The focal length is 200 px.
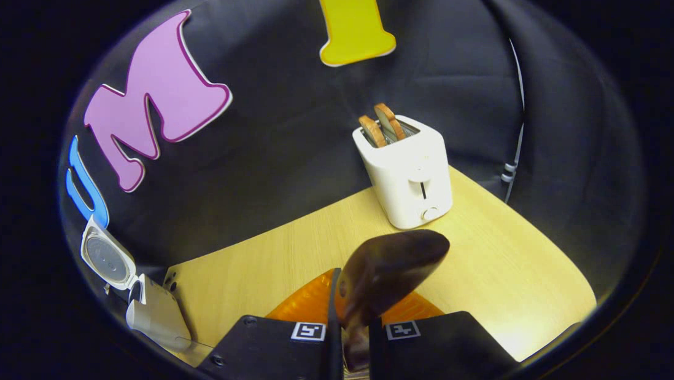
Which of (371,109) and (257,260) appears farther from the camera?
(257,260)

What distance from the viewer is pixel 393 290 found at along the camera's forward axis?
6.0 centimetres

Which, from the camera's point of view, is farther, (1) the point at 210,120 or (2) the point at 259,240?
(2) the point at 259,240

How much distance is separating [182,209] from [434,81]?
649mm

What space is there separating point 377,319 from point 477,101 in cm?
50.9

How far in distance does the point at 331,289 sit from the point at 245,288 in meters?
0.369

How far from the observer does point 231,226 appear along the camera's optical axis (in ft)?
1.462

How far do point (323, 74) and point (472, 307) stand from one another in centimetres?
47.0

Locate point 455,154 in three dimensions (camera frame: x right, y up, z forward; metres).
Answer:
(0.309, 0.106, 0.442)

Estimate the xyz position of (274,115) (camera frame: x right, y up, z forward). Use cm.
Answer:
(-11.1, 14.7, 31.1)

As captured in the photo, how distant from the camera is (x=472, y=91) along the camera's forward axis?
32.0 cm

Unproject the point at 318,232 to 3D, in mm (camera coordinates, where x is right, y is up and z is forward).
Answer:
(-41, -107, 431)

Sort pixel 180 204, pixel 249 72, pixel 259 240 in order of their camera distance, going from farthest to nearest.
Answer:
1. pixel 259 240
2. pixel 180 204
3. pixel 249 72

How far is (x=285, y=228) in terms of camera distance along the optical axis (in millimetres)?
485

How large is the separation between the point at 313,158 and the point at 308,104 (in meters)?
0.128

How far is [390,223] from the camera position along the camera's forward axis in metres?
0.372

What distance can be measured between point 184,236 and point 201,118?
37.4 centimetres

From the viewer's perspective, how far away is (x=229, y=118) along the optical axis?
0.277 metres

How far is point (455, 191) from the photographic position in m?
0.356

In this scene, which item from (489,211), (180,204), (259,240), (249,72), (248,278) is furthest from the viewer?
(259,240)

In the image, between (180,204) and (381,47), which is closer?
(381,47)

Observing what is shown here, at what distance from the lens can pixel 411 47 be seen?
28.1cm

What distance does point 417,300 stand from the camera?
0.286ft
